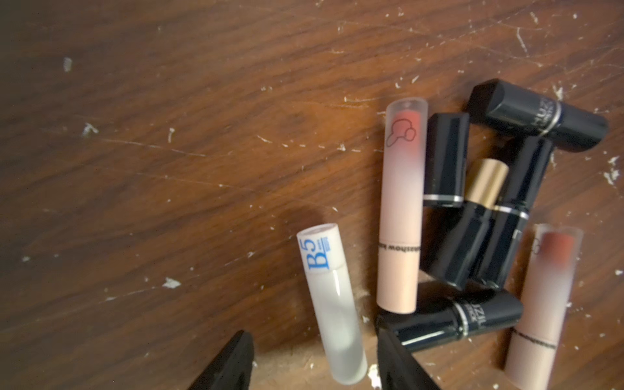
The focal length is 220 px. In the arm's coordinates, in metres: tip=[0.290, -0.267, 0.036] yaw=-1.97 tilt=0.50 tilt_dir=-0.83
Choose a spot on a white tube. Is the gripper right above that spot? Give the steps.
White tube: at (332, 314)
Where the gripper would land: (305, 318)
Gap right in the image ≈ 0.010 m
Gap up in the image ≈ 0.008 m
Image right, in the arm's axes = (cos(yaw), sin(yaw)) = (cos(-1.97), sin(-1.97)) = (-0.389, -0.921)
Image up, in the arm's axes = (-sin(yaw), cos(yaw)) = (0.921, -0.389)
Move = gap right × image right + gap up × image up = 0.010 × (-0.389, -0.921) + 0.008 × (0.921, -0.389) = (0.003, -0.012) m
Target = tip + move = (0.290, -0.267) + (0.003, -0.012) = (0.293, -0.279) m
Distance to move = √(0.003² + (-0.012)²) = 0.012 m
Lined up (within 0.02 m)? 0.012 < 0.02, so yes
